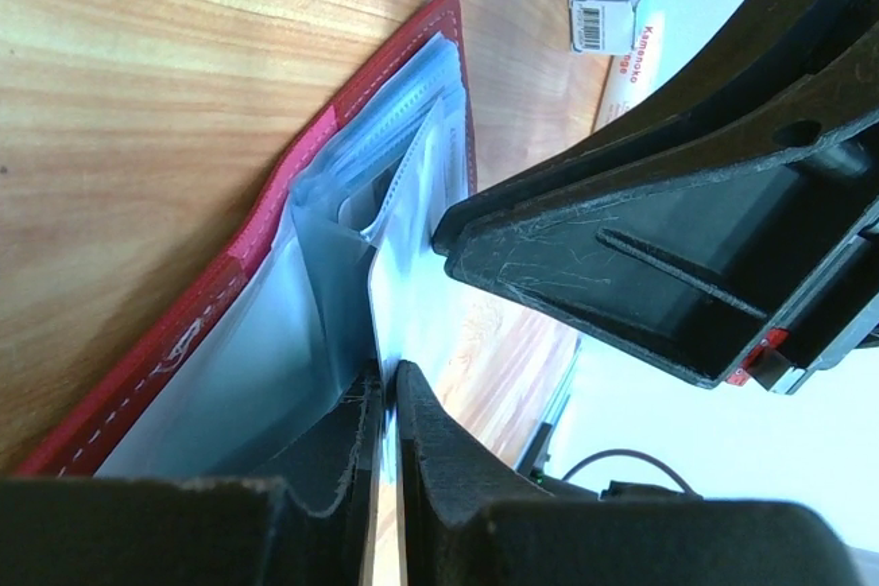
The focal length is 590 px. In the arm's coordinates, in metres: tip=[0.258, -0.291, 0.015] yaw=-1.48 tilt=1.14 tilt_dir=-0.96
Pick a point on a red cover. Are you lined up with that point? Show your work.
Red cover: at (77, 445)
Going straight down, the gripper lands at: (344, 358)
Error right in the image ≈ -0.077 m
Error up in the image ≈ 0.026 m (as if seen from straight overhead; perspective puts the point's pixel below the landing spot)
Image right, in the arm's axes = (cos(yaw), sin(yaw)) = (cos(-1.48), sin(-1.48)) = (0.091, -0.996)
Image up, in the arm's axes = (-sin(yaw), cos(yaw)) = (0.996, 0.091)
Move = error right · image right + error up · image up = -0.077 · (0.091, -0.996) + 0.026 · (0.996, 0.091) = (0.019, 0.079) m
Goal = tip + move = (0.258, -0.291) + (0.019, 0.079) = (0.277, -0.212) m
Length of the move = √(0.019² + 0.079²) = 0.081 m
Lined up (within 0.02 m)? 0.081 ≥ 0.02, so no
